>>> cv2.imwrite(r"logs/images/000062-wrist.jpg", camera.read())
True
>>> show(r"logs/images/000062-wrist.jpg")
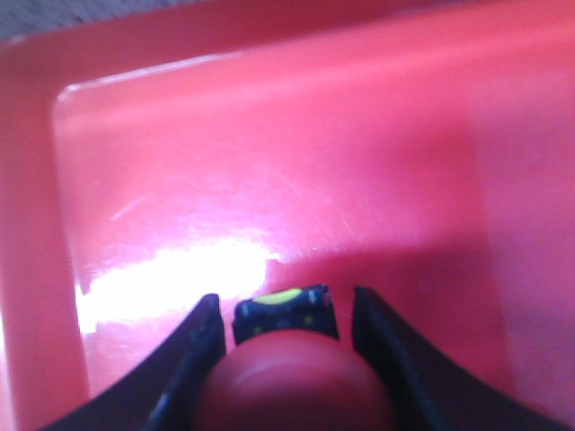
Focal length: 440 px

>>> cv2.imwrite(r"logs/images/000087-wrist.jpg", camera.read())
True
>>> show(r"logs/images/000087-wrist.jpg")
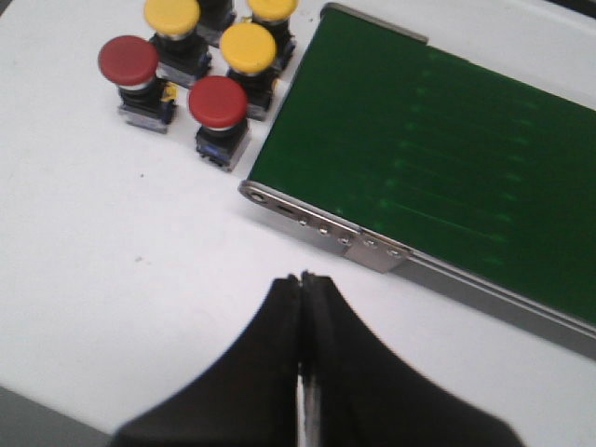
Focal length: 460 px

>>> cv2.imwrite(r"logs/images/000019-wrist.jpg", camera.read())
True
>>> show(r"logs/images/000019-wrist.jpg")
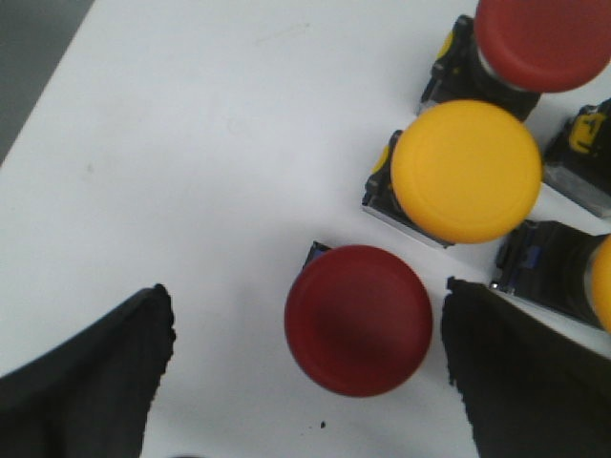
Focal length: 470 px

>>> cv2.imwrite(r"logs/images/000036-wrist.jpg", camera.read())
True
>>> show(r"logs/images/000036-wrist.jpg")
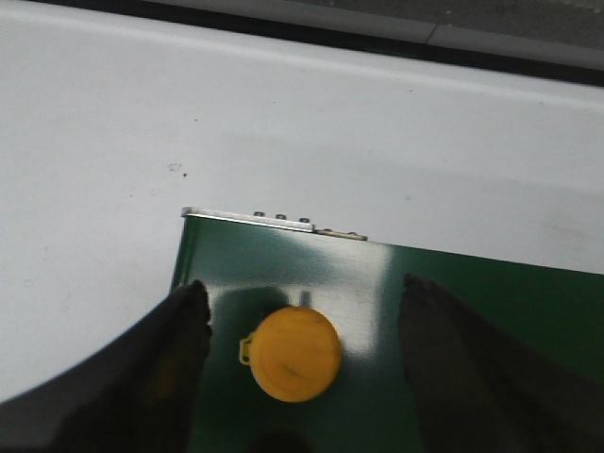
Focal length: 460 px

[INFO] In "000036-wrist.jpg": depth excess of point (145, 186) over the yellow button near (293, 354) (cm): 14.4
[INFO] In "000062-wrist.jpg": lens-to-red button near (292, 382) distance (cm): 8.3
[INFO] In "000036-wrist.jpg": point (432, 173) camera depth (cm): 36.7
